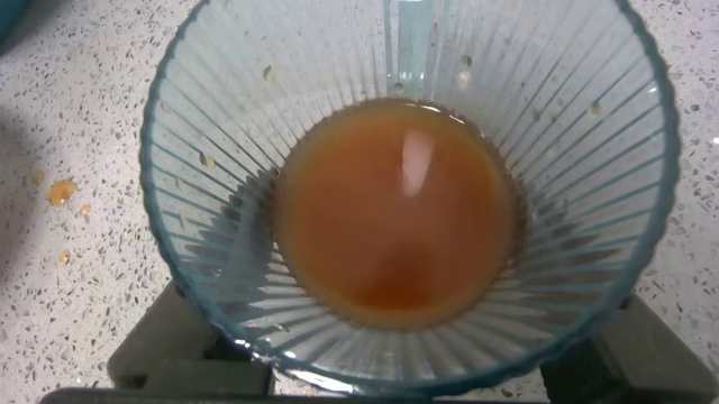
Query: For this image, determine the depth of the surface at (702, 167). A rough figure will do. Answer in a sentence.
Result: The surface at (702, 167) sits about 15 cm away.
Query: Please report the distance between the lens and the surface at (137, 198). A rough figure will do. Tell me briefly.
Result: Roughly 19 cm.
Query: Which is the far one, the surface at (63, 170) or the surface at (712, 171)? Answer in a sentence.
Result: The surface at (63, 170) lies farther out.
